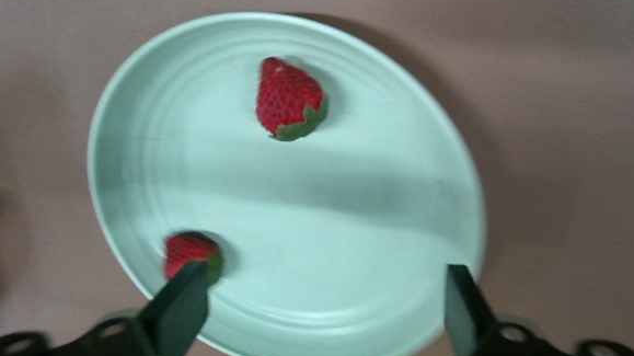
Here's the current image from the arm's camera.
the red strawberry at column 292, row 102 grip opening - 3.1 centimeters
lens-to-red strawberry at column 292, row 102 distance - 18.0 centimeters
